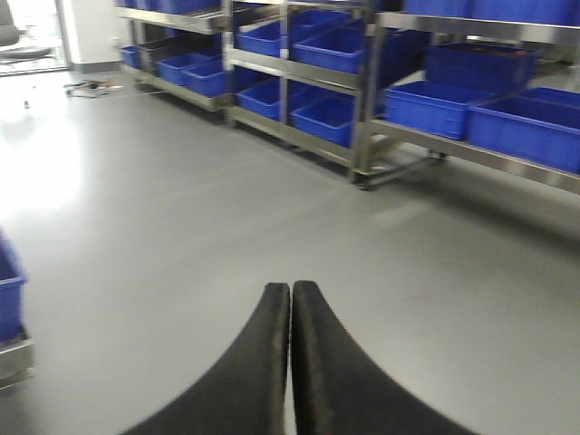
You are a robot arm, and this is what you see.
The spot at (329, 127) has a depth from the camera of 260 cm.
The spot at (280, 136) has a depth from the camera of 303 cm.
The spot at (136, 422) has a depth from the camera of 113 cm.
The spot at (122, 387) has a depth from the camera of 122 cm.
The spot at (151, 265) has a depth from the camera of 175 cm.
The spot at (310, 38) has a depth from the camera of 274 cm.
